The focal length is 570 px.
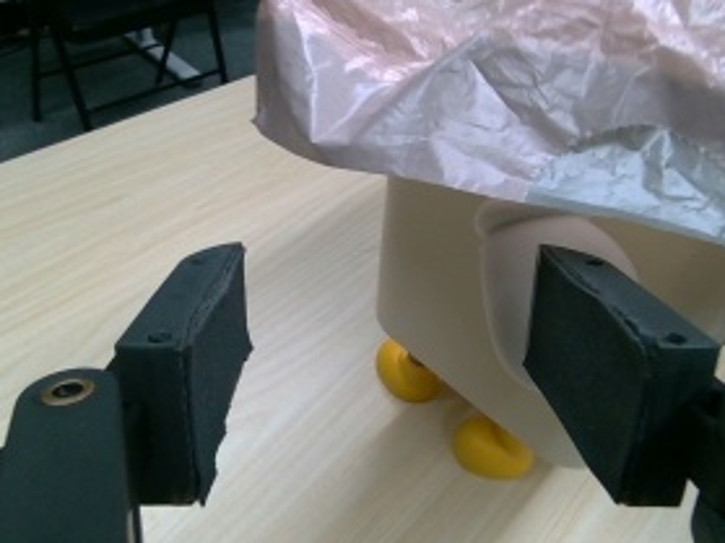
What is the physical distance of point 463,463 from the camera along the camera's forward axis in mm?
330

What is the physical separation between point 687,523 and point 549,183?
324 mm

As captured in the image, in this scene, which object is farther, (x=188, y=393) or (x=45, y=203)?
(x=45, y=203)

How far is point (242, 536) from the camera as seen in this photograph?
29.1 centimetres

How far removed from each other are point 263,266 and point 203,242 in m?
0.06

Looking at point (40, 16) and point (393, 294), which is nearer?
point (393, 294)

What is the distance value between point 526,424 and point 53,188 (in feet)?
1.42

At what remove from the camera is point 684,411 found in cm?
7.3

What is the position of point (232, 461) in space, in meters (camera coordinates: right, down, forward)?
(-0.074, 0.108, 0.319)

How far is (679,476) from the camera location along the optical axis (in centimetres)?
7.5

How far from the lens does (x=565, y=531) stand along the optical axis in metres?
0.31

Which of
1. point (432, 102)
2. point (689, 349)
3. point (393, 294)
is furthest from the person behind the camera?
point (393, 294)

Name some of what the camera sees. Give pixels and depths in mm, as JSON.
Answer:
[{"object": "small cream plastic bin", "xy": [443, 300], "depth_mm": 255}]

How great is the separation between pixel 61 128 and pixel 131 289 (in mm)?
1536

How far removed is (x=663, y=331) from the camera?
0.07 meters

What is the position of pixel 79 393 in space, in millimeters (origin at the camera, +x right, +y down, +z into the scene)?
(-35, 15, 68)

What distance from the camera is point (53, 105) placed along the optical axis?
5.746ft

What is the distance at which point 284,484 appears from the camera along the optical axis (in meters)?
0.31
